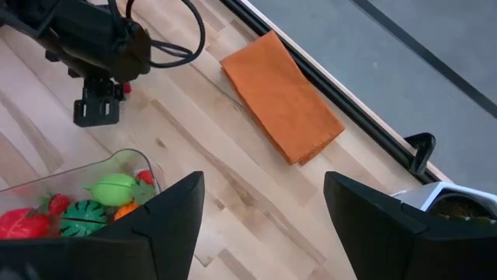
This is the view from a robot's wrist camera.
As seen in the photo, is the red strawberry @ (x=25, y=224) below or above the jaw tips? The red strawberry @ (x=25, y=224) appears below the jaw tips in the photo.
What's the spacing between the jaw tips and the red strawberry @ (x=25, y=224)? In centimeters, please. Approximately 41 cm.
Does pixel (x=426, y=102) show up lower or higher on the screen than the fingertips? In the picture, pixel (x=426, y=102) appears higher than the fingertips.
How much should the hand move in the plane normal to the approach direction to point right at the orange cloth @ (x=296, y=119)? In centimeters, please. The gripper should go 7 cm right and 7 cm down.
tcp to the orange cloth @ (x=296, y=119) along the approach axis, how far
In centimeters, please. 34 cm.
